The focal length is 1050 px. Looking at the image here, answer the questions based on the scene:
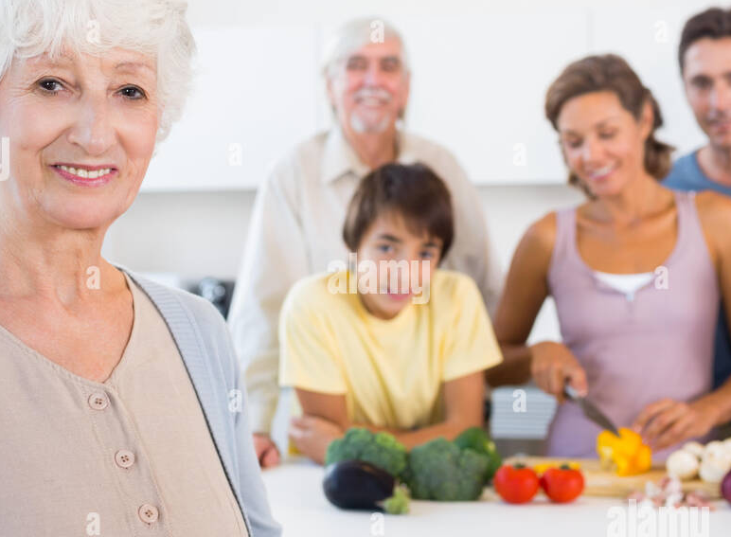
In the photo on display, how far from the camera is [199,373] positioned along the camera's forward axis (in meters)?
0.93

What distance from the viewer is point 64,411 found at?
0.82 metres

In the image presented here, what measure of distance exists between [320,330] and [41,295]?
896 millimetres

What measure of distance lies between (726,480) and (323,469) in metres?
0.66

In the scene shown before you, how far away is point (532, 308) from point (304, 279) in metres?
0.43

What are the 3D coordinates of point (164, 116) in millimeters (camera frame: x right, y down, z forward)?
(-183, -137, 962)

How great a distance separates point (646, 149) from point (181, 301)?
1.20 m

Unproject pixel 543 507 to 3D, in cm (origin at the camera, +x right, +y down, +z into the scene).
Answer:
(25, 33, 143)

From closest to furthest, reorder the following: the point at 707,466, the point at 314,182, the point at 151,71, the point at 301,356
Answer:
1. the point at 151,71
2. the point at 707,466
3. the point at 301,356
4. the point at 314,182

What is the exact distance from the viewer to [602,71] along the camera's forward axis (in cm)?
182

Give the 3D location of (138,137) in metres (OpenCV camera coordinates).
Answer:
(-0.19, -0.11, 0.87)

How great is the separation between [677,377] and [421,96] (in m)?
1.57

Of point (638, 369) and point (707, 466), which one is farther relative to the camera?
point (638, 369)

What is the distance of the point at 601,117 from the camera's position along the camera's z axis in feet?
5.93

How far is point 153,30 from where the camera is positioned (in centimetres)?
86

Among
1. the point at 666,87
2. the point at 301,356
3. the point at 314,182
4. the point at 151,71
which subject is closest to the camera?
the point at 151,71

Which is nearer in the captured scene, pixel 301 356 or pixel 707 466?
pixel 707 466

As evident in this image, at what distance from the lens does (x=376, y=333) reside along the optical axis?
1777mm

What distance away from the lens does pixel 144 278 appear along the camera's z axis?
1002 millimetres

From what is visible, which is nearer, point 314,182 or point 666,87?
point 314,182

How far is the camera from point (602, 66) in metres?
1.83

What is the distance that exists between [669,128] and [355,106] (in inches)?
51.4

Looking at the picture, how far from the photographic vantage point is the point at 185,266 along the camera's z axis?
12.0 feet
